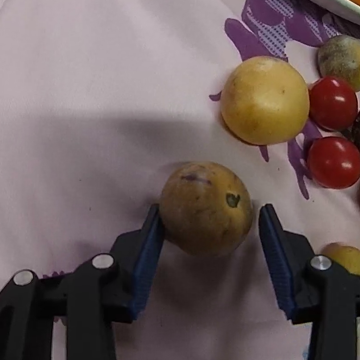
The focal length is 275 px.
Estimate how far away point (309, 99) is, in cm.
14.7
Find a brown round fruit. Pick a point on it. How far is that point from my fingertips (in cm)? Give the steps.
Where the fingertips would meet: at (210, 213), depth ≈ 13.1 cm
Brown round fruit: at (206, 208), depth ≈ 10.1 cm
Ahead = object depth - fingertip depth = 10.1 - 13.1 = -3.0 cm
Right of the fingertips ≈ -0.1 cm
Down from the fingertips ≈ -1.0 cm
Distance = √(ahead² + right² + down²) = √((-3.0)² + (-0.1)² + (-1.0)²) = 3.2 cm
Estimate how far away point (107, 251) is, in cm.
11.2
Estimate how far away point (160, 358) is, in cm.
10.1
